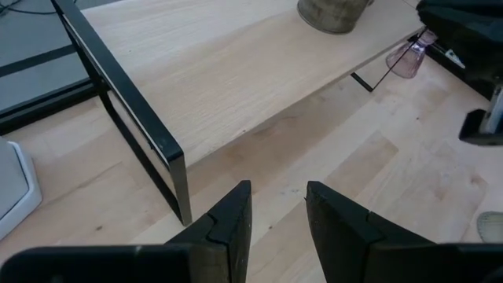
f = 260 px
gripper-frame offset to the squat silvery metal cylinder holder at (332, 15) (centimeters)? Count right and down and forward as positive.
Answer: 8.2, -9.6, 23.3
